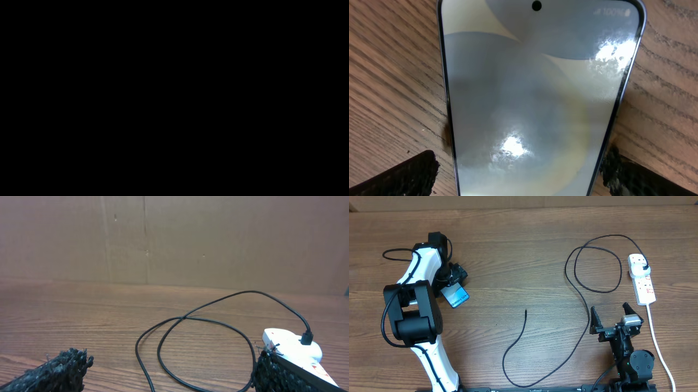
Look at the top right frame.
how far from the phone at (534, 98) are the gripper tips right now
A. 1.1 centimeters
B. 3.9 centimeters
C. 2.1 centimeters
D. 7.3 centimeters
B
